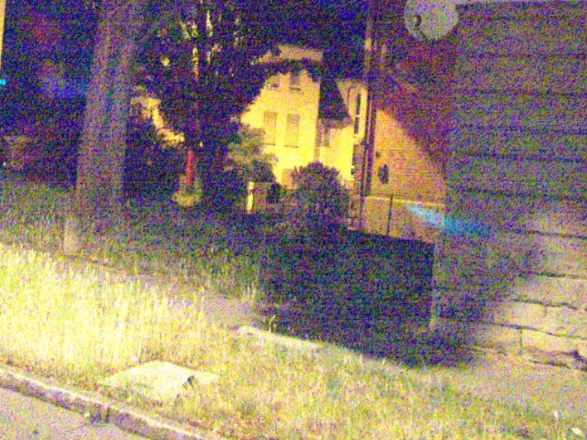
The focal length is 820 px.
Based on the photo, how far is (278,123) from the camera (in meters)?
42.0

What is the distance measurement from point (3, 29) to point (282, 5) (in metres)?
20.3

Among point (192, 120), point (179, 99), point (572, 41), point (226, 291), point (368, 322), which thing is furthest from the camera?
point (192, 120)

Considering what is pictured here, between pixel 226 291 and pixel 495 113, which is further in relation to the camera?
pixel 226 291

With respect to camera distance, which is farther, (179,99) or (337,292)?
(179,99)

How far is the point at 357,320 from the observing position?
8.19 m

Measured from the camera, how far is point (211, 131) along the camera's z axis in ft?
72.5

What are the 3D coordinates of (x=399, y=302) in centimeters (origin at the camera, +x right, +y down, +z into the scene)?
(113, 87, 957)

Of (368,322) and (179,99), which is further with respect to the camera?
(179,99)

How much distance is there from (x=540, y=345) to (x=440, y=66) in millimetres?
14287

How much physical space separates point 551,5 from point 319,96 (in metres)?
36.1

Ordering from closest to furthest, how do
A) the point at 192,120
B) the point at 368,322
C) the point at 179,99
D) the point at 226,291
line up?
the point at 368,322 < the point at 226,291 < the point at 179,99 < the point at 192,120

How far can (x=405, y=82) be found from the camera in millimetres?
21914

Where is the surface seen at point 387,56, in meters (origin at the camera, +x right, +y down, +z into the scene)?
(2.47, -4.27, 22.56)

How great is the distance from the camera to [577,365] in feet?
24.0

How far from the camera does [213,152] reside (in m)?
23.3

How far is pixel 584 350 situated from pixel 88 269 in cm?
487

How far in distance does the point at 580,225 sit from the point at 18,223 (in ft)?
22.8

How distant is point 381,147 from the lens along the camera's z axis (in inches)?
891

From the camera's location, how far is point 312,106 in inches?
1692

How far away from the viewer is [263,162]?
126 feet

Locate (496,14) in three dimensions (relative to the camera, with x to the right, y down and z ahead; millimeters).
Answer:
(1747, -1747, 7453)

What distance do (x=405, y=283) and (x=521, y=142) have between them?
3.80 meters
